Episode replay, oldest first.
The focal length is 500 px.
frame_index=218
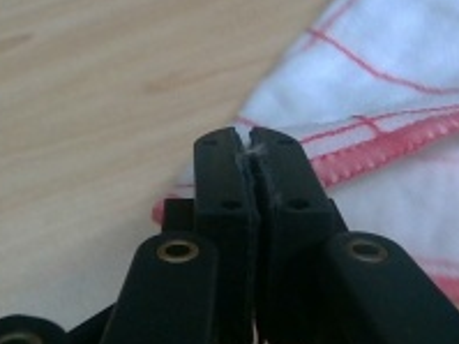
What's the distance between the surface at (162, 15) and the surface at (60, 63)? Close to 0.050 metres.
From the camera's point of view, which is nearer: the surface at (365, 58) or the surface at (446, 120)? The surface at (446, 120) is closest.
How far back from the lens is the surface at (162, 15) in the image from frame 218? I'd estimate 0.218 metres.
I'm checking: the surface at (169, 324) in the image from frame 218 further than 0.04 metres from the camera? yes
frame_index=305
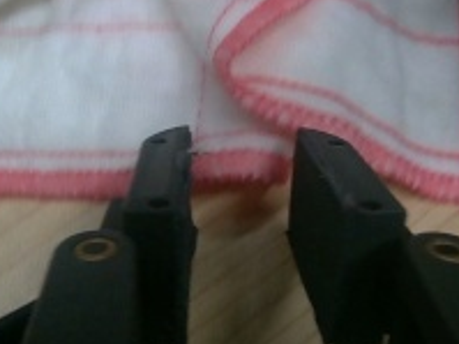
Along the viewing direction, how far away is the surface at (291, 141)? It's 0.110 metres away.
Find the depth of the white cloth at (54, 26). The camera is 0.134 metres from the white cloth at (54, 26).
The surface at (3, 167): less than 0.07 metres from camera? no
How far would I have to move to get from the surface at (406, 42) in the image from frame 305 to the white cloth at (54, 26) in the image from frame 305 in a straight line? My estimate is 0.095 metres.
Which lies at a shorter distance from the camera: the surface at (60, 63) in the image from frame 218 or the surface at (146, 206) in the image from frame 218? the surface at (146, 206) in the image from frame 218
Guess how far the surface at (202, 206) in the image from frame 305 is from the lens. I'd say 0.115 metres.
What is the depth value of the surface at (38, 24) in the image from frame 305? The camera is 0.134 metres from the surface at (38, 24) in the image from frame 305.
